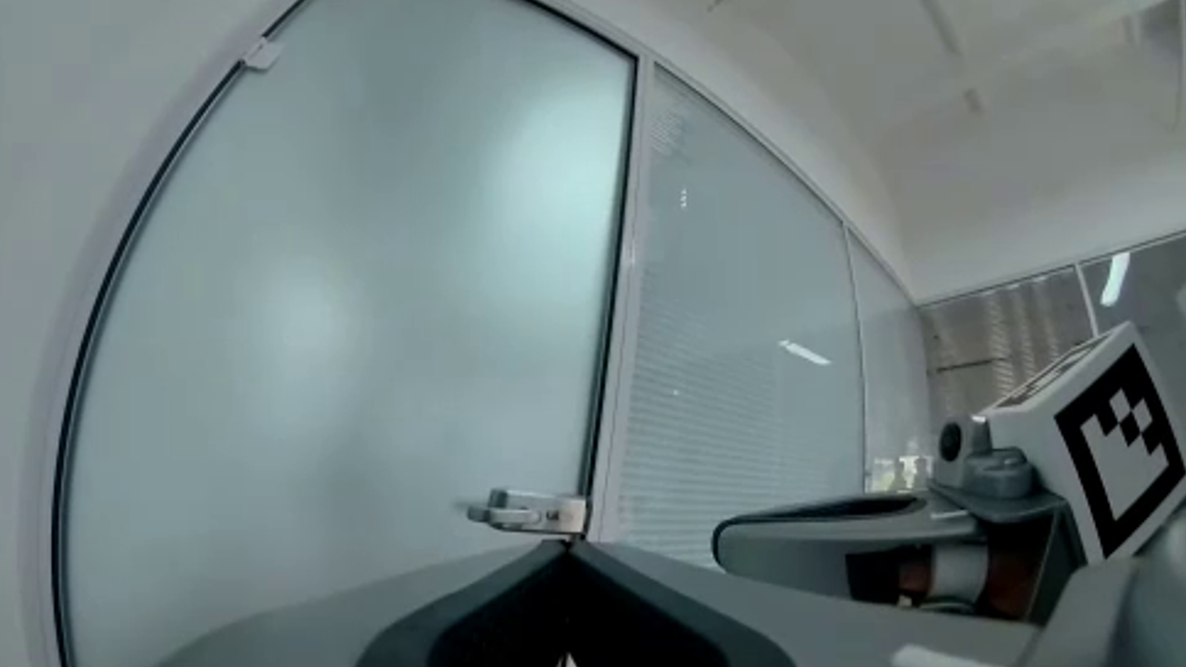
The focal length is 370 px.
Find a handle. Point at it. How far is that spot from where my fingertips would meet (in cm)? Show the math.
Where the fingertips would meet: at (588, 541), depth ≈ 11.0 cm
Handle: at (530, 516), depth ≈ 59.4 cm
Ahead = object depth - fingertip depth = 59.4 - 11.0 = 48.4 cm
Right of the fingertips ≈ -6.2 cm
Down from the fingertips ≈ 18.9 cm
Distance = √(ahead² + right² + down²) = √(48.4² + (-6.2)² + 18.9²) = 52.3 cm
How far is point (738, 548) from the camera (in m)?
0.137
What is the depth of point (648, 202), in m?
0.805
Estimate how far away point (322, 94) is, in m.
0.524
